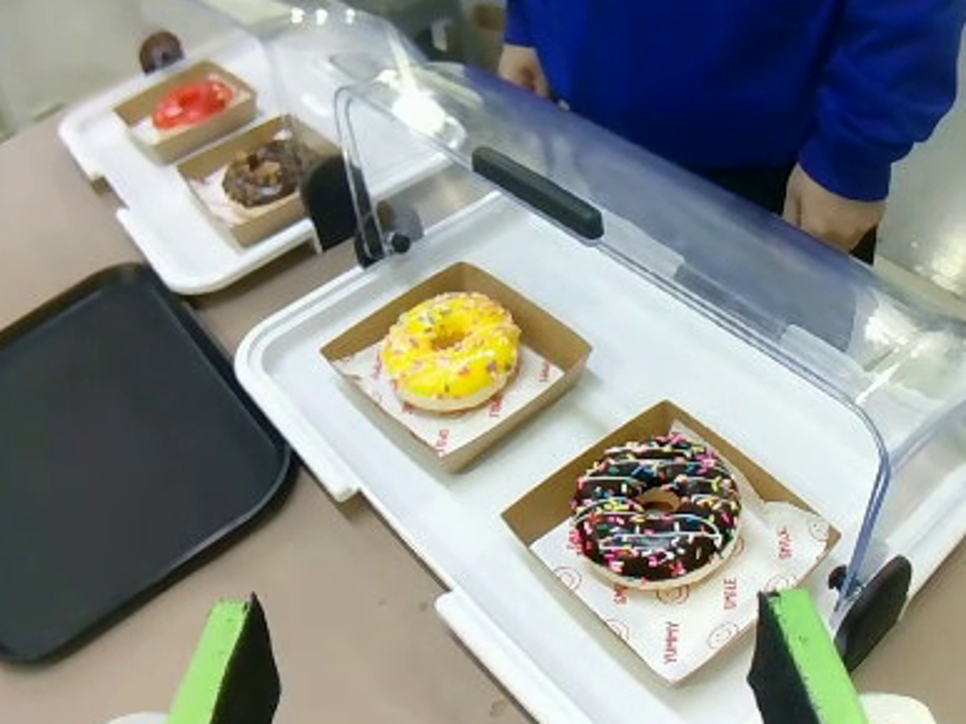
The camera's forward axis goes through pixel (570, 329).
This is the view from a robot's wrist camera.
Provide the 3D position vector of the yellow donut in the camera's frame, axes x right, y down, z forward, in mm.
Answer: [-78, 13, 586]
